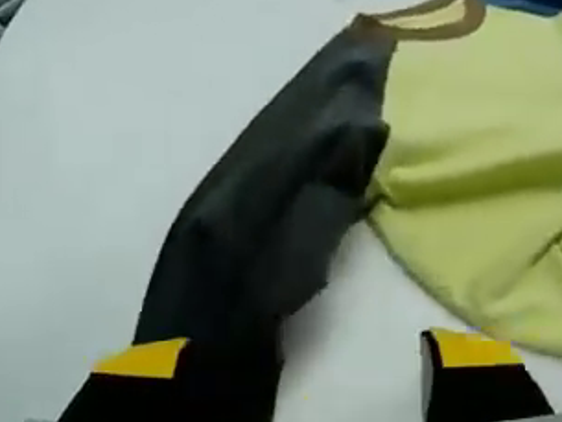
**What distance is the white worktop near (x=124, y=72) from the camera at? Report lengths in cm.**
That's 26.9 centimetres.

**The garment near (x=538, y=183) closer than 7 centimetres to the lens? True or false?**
false

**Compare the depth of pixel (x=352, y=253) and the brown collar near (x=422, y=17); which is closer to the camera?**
That would be pixel (x=352, y=253).

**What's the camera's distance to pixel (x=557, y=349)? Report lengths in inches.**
I'd say 4.6 inches.

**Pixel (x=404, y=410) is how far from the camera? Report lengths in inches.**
It's roughly 5.0 inches from the lens.

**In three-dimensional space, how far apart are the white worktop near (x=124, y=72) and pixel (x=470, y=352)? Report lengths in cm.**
Estimated: 28.4 centimetres.

